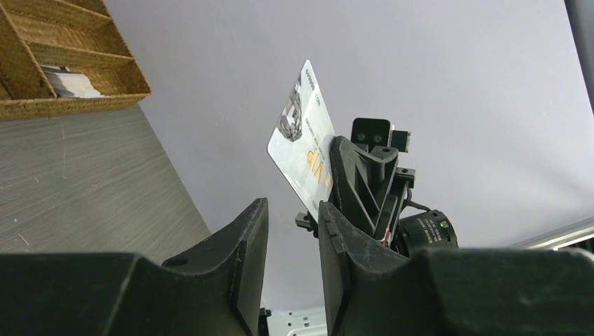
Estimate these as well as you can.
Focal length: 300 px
How far is the card at pixel (300, 143) from me, looking through this camera?
roughly 14.7 centimeters

Quick check: how far is the spot at (0, 218) from the card at pixel (300, 143)?
roughly 39.7 centimeters

what is distance of the spot at (300, 32) to the camera
roughly 65.0 centimeters

Is the spot at (430, 34) further back in the scene than the spot at (80, 218)?
yep

Of the spot at (352, 257) and the spot at (77, 82), which lies nearer to the camera?
the spot at (352, 257)

Report the depth value at the spot at (383, 170).
roughly 25.5 centimeters

